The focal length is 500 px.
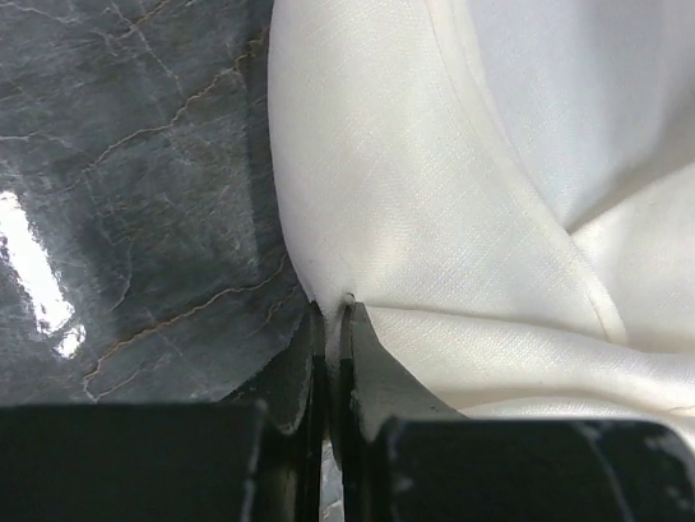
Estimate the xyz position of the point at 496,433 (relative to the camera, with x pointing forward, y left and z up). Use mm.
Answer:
(34, -10, -11)

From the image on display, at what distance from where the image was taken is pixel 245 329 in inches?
6.13

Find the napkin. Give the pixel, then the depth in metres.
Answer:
(436,202), 0.173 metres

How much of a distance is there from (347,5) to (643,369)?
0.622ft

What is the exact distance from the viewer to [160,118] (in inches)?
5.28

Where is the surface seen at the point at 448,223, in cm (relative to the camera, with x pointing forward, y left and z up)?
(17.7, -3.5, 1.3)

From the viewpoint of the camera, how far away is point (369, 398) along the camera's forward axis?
8.0 cm

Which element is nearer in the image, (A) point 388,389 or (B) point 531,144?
(A) point 388,389

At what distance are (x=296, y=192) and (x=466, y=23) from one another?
3.23 inches

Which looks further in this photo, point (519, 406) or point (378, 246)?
point (519, 406)

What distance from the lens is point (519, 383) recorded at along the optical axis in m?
0.20

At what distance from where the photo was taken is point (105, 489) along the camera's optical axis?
0.103 feet

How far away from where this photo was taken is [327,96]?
0.15m

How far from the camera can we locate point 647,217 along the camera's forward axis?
21.4 cm

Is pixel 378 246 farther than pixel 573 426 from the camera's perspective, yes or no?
Yes

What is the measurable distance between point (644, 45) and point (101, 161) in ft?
0.68

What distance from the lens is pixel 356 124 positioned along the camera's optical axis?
15.5cm

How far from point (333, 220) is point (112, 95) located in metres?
0.07
